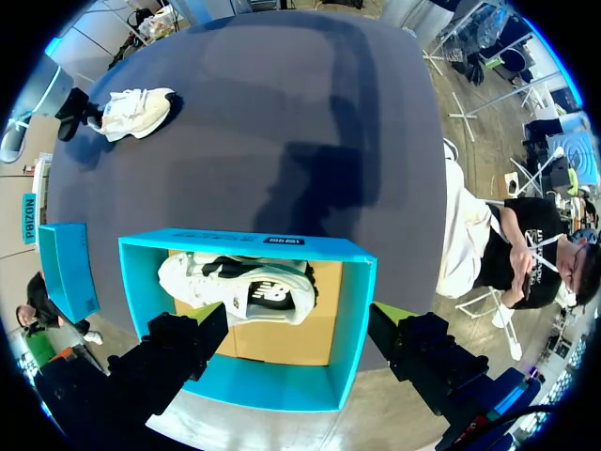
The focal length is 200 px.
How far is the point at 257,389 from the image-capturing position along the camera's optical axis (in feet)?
0.95

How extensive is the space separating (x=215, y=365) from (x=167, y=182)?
0.41m

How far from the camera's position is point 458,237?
38.2 cm

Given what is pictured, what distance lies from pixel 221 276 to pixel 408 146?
0.42 m

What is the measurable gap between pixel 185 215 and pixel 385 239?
394 mm

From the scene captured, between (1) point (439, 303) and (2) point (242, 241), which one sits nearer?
(2) point (242, 241)

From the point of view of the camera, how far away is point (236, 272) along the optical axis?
277 mm

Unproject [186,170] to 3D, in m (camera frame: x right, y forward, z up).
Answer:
(-0.227, 0.342, 0.120)

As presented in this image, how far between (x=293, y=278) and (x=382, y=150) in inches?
11.27

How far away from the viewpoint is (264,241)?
0.27 meters

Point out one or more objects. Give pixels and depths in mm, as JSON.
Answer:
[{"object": "shoebox", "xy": [347, 311], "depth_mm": 295}]

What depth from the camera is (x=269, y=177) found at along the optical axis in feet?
1.13

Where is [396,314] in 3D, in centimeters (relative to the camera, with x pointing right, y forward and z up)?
(5.2, 8.9, -4.4)

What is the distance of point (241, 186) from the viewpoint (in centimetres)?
34.5

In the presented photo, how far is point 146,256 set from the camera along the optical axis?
283mm

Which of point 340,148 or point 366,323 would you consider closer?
point 366,323

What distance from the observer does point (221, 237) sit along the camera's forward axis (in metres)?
0.29

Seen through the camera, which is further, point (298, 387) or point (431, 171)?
point (431, 171)
